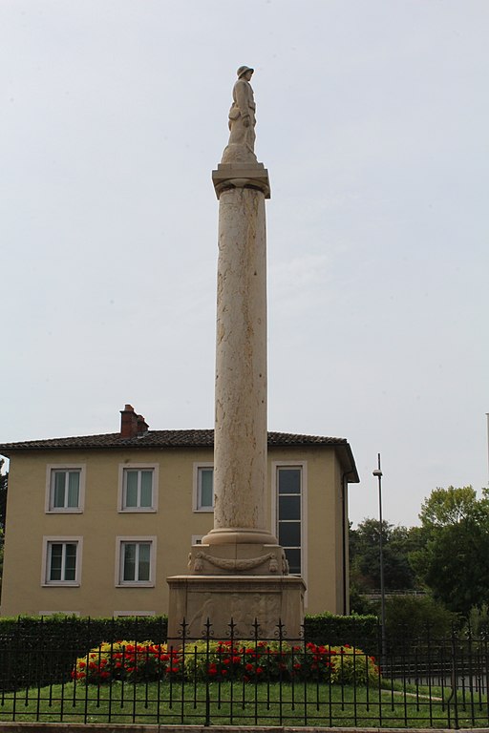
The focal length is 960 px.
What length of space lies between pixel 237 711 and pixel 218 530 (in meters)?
5.14

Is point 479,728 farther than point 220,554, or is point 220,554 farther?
point 220,554

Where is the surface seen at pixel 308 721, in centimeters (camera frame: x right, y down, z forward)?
(69, 386, 1044)

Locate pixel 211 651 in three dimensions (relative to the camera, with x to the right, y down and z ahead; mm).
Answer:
(-456, 3945, 13266)

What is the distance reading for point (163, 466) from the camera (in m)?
35.0

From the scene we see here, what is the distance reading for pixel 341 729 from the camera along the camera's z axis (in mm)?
9789

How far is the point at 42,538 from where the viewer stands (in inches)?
1387

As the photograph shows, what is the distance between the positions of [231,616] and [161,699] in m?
3.58

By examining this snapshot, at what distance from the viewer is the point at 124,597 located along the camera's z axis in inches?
1341

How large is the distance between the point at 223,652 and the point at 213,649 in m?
0.80

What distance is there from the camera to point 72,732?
10.1m

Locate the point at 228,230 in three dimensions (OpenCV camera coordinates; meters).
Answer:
(-0.28, -2.46, 17.31)

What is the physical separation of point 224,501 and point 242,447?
3.13ft

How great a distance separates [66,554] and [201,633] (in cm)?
2100

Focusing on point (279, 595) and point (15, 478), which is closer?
point (279, 595)

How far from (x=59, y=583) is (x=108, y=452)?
4.99m

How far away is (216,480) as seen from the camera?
53.6ft

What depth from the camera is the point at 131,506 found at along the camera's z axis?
1385 inches

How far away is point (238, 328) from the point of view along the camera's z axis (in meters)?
16.7

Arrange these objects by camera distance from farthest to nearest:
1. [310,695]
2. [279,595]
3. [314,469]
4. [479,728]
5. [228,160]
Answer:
1. [314,469]
2. [228,160]
3. [279,595]
4. [310,695]
5. [479,728]

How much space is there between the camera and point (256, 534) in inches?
625

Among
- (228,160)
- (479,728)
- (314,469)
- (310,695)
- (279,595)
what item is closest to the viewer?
(479,728)

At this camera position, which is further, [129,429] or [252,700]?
[129,429]
